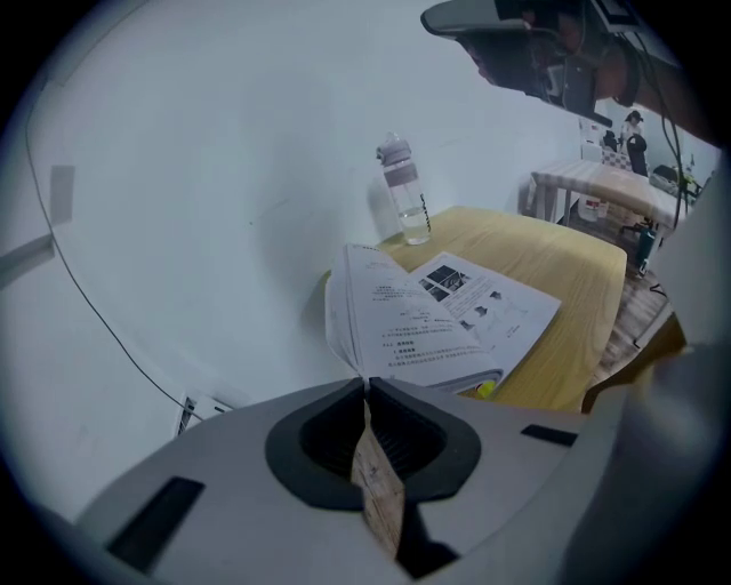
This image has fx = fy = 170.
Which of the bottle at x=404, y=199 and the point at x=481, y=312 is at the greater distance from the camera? The bottle at x=404, y=199.
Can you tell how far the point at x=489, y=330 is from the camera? Around 211 millimetres.
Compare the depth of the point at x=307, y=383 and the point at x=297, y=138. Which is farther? The point at x=307, y=383.
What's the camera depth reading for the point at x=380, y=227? Around 595 millimetres.
